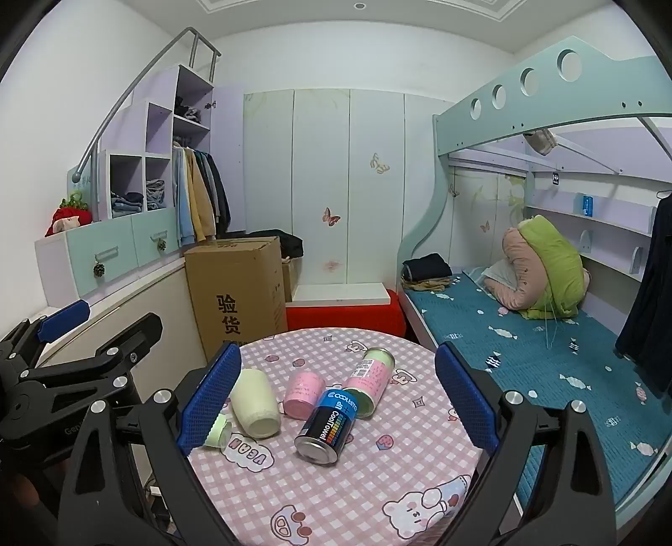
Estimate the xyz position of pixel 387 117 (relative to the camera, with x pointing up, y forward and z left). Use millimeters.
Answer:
(1116, 1592, -368)

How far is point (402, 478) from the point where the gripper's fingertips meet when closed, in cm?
30.2

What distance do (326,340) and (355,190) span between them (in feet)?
4.414

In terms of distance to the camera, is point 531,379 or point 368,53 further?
point 368,53

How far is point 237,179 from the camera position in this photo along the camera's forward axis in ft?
5.403

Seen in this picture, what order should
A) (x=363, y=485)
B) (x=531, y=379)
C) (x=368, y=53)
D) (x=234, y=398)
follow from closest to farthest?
(x=363, y=485)
(x=234, y=398)
(x=531, y=379)
(x=368, y=53)

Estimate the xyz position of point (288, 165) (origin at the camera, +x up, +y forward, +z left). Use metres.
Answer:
(0.758, 1.692, 0.329)

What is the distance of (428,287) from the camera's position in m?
1.641

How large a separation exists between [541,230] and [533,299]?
1.463 feet

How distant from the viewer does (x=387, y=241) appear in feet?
6.119

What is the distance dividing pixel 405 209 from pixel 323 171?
644mm

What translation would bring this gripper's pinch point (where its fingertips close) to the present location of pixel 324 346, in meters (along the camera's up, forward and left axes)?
(-0.143, 0.493, 0.030)

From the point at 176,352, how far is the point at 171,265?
0.440m

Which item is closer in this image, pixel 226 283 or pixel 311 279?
pixel 226 283

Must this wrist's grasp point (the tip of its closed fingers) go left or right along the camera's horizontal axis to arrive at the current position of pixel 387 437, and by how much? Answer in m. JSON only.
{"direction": "right", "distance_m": 0.081}

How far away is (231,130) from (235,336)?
4.537 feet

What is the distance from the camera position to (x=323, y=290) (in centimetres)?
182.3

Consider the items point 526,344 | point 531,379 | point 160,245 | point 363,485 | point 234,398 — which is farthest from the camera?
point 160,245

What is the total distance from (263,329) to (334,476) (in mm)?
1045

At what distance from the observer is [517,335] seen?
104.6 centimetres

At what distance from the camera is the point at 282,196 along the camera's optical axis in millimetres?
1759

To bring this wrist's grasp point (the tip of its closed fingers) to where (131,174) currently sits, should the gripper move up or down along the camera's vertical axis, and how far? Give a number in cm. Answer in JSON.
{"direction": "up", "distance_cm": 51.4}

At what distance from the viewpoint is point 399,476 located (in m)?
0.274

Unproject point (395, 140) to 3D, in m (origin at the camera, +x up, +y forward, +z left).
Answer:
(0.949, 1.642, -0.426)

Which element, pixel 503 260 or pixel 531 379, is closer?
pixel 531 379

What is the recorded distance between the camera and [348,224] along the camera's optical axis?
182.6 centimetres

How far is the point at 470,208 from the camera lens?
1.767 m
